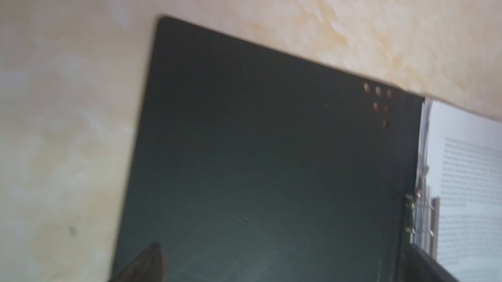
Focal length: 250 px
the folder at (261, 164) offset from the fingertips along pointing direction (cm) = 10.2
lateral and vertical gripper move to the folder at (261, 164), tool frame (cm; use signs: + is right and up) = [-1.5, -3.4]
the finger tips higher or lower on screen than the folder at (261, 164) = lower
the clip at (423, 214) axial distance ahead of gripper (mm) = 141
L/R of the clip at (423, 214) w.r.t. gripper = right
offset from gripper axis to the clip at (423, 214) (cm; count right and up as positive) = [16.2, -13.0]
